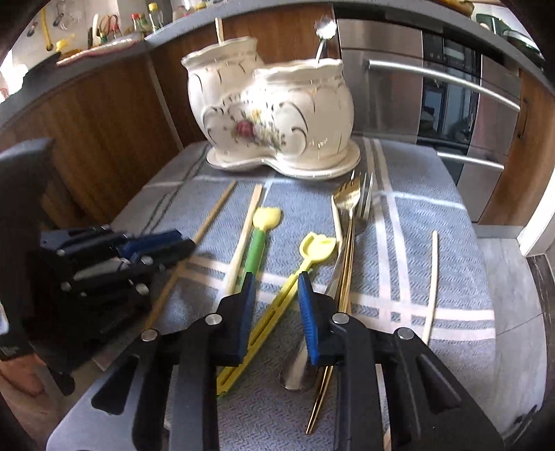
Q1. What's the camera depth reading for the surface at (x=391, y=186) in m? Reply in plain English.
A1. About 0.191 m.

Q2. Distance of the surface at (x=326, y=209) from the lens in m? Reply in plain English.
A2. Estimated at 0.186 m.

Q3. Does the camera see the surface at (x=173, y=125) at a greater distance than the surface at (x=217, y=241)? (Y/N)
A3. Y.

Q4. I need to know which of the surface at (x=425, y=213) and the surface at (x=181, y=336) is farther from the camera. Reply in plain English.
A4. I think the surface at (x=425, y=213).

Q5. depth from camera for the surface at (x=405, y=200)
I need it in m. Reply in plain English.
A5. Maybe 0.175 m.

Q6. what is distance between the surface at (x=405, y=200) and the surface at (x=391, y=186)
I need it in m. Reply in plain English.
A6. Around 0.024 m, point to point.

